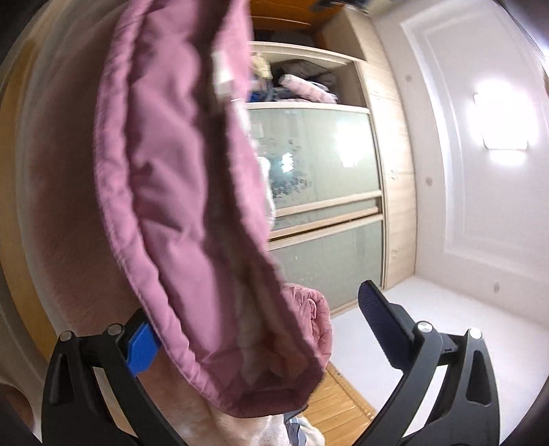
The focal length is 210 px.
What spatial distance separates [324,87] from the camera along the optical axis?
1.643m

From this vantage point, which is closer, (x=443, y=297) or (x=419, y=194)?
(x=443, y=297)

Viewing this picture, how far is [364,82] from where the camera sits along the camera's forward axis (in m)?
1.535

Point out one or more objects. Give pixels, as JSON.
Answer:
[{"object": "pink padded cuff", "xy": [212, 240]}]

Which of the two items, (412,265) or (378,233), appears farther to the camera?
(412,265)

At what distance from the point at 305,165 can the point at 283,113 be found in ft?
1.408

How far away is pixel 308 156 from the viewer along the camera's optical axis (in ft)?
4.912

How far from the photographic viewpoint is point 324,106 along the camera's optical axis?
1.477m

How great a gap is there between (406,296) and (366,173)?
1.347 metres

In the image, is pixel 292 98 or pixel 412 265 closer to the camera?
pixel 292 98

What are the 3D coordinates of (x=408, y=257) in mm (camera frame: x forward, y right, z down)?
(2032, 1569, 379)

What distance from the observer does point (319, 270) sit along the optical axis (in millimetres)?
1656

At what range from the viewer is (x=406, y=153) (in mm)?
1810

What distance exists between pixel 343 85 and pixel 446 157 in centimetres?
127.1

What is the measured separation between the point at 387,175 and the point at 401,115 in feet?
2.485

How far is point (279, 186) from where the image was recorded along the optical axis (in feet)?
4.801

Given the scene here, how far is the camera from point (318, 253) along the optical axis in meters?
1.630

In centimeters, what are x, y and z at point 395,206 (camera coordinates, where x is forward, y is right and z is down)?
(183.9, 122.4, -17.2)
